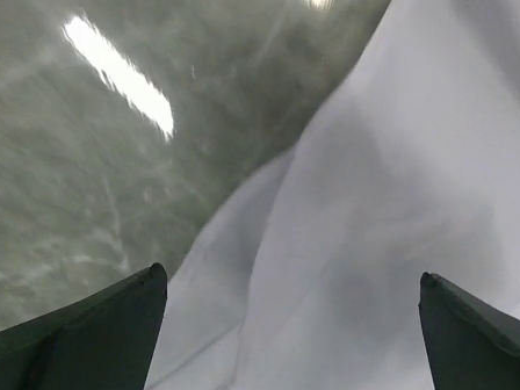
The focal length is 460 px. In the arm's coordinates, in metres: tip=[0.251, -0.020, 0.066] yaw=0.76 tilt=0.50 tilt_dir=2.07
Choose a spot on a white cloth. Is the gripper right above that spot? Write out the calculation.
White cloth: pixel (459, 159)
Going straight down, the gripper lands at: (279, 212)
Offset right in the image: about 0.080 m
Offset up in the image: about 0.023 m
Image right, in the arm's axes = (cos(yaw), sin(yaw)) = (cos(0.76), sin(0.76)) = (0.725, 0.689)
Image up, in the arm's axes = (-sin(yaw), cos(yaw)) = (-0.689, 0.725)
Move = offset right * image right + offset up * image up = 0.080 * (0.725, 0.689) + 0.023 * (-0.689, 0.725) = (0.042, 0.072) m
New position = tip + move = (0.251, -0.020) + (0.042, 0.072) = (0.293, 0.052) m
Length of the move = sqrt(0.042^2 + 0.072^2) = 0.083 m
Lined up (within 0.02 m)? 0.083 >= 0.02, so no
